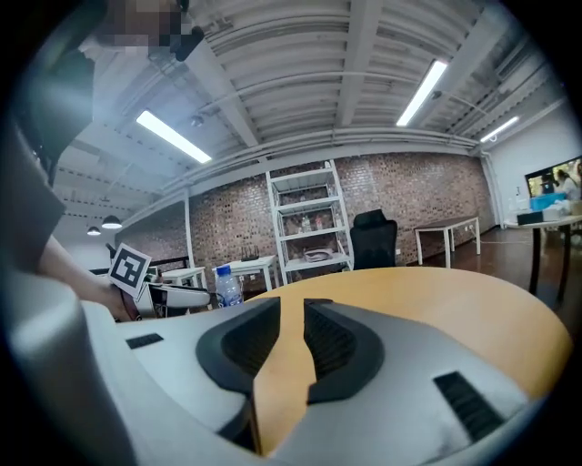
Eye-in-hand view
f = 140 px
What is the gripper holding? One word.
Nothing
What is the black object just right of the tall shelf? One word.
Chair
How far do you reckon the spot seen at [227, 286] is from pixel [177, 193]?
Approximately 377 centimeters.
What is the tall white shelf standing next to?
a brick wall
